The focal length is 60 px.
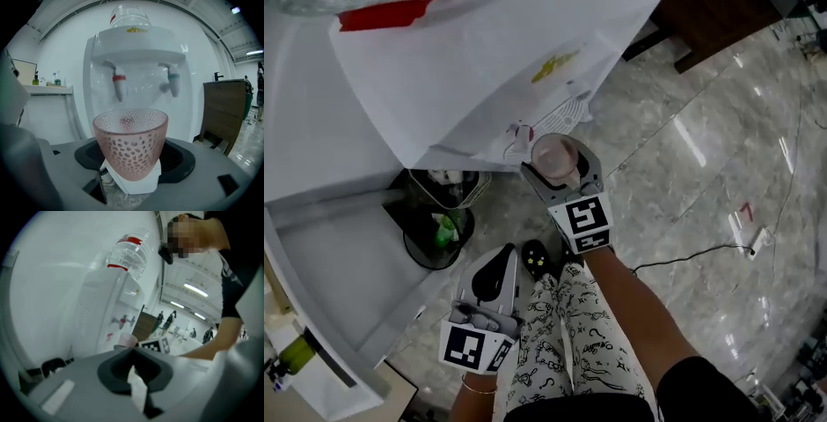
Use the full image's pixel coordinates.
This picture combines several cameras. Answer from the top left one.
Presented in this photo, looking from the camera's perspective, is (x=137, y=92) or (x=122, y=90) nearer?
(x=122, y=90)

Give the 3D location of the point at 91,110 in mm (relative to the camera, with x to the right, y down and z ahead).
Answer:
(-104, 16, 143)

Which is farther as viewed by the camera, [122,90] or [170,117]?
[170,117]

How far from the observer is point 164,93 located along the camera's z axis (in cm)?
15.4

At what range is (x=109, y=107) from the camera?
149 mm

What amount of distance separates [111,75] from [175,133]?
0.839 feet

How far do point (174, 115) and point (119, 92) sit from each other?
0.17 m

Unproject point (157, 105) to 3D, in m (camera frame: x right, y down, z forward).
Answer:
(0.069, 0.003, 0.159)

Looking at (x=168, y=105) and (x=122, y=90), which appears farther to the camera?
(x=168, y=105)

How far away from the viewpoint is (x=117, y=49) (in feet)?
0.38

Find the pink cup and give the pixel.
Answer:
[130, 144]

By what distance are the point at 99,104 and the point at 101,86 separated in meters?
0.04

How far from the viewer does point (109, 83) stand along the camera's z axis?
144 millimetres

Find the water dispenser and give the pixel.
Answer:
[140,52]

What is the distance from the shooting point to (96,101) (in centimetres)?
14.1

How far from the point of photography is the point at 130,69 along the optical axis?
0.467ft

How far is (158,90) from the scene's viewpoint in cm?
15.3

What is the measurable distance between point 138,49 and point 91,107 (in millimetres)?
183

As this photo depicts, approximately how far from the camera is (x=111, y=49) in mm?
115
